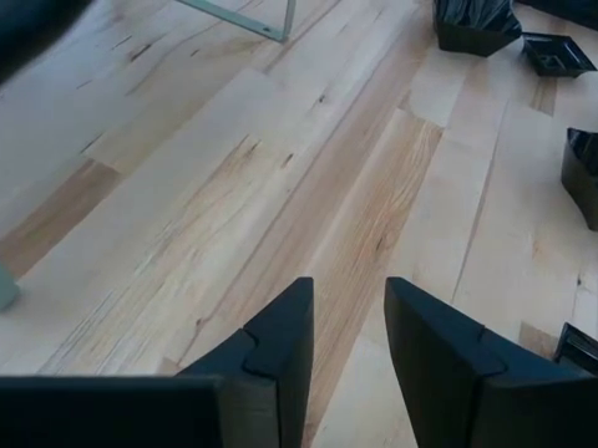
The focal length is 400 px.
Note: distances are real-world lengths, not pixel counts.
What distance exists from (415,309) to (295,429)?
0.110 feet

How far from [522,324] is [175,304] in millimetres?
204

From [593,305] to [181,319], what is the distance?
255mm

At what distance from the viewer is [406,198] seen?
284 mm

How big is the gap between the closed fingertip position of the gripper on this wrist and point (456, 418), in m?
0.047

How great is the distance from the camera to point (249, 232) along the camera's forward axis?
25.3cm

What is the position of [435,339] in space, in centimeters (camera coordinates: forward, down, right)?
(7.1, 2.1, 2.5)

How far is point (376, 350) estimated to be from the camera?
21.8 centimetres

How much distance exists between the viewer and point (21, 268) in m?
0.223

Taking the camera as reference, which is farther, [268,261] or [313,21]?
[313,21]

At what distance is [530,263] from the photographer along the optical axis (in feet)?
0.865

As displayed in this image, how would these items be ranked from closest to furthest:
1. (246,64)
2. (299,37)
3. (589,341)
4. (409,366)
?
(409,366) → (589,341) → (246,64) → (299,37)

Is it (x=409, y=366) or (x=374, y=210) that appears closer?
(x=409, y=366)

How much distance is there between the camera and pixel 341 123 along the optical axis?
322 mm

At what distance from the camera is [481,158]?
0.318 meters

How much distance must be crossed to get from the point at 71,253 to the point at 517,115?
1.209ft

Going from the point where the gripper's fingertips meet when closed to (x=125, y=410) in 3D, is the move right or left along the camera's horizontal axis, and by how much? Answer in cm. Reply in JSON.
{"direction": "left", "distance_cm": 3.0}

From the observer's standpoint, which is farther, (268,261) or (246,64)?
(246,64)

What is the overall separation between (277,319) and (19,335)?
186 millimetres

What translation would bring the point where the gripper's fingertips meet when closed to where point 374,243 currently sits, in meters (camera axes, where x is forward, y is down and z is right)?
(0.150, -0.008, 0.034)

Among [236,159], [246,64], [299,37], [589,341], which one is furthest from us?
[299,37]

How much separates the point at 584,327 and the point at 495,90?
0.236m

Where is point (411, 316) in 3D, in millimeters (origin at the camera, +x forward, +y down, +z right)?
(83, 19, 24)

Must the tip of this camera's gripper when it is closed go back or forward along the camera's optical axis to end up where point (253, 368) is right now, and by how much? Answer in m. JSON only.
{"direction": "back", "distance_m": 0.049}

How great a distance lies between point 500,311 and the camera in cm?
24.0

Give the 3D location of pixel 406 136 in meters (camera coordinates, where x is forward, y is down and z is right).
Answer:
(0.322, -0.071, 0.087)

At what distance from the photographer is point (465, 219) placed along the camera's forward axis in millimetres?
279
